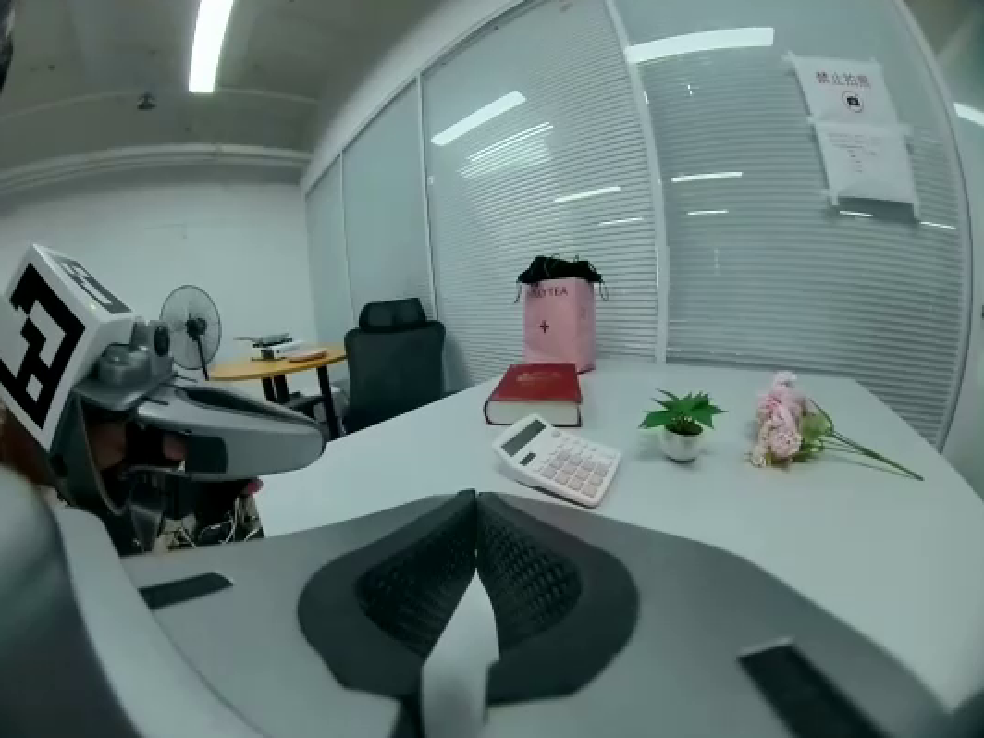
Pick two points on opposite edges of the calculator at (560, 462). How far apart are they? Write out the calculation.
Physical size ≈ 15.0 cm
Edge pixels: (502, 437), (609, 484)
Apparent size = √((609 - 502)² + (484 - 437)²) = 117 px
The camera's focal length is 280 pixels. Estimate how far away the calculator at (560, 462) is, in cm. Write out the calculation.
Depth = focal length · physical size / apparent size = 280 · 15.0 / 117 = 35.9 cm
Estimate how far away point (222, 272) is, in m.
2.333
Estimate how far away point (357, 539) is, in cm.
6.7
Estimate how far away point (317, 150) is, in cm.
237.0
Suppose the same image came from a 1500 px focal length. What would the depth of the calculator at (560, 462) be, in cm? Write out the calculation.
Depth = focal length · physical size / apparent size = 1500 · 15.0 / 117 = 192.3 cm
